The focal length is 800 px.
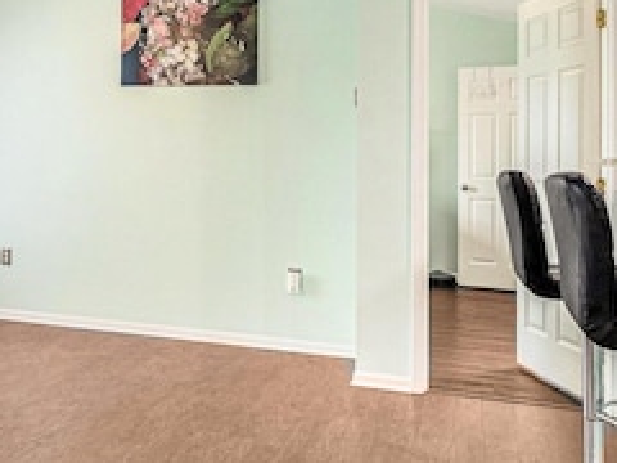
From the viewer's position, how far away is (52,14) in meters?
5.03

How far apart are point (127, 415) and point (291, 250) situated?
170 cm

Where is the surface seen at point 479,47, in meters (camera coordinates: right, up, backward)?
(1.49, 1.68, -7.52)

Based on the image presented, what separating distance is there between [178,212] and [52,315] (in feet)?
3.78

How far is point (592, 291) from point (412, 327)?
7.91 feet

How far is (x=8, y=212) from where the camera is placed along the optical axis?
5.22 metres

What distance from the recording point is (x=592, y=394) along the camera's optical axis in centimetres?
256

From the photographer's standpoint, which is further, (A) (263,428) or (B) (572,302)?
(A) (263,428)

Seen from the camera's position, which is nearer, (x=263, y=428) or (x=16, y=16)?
(x=263, y=428)

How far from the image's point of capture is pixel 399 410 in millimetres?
3766

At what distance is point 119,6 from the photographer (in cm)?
493

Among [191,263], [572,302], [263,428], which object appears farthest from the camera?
[191,263]

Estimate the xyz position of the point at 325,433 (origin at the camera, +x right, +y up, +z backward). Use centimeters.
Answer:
(4, -81, -336)

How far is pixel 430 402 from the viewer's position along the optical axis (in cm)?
392

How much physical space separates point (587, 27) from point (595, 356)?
203cm

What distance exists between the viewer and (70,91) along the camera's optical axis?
506 cm

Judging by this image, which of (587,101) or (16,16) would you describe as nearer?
(587,101)

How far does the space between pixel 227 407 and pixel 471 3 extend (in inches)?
181

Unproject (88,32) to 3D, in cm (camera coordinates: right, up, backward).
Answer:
(-145, 131, -500)

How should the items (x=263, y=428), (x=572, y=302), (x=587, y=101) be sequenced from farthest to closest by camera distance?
(x=587, y=101), (x=263, y=428), (x=572, y=302)

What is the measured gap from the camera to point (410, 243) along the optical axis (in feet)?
13.5

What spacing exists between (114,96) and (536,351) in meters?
2.88

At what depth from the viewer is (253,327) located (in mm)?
4898
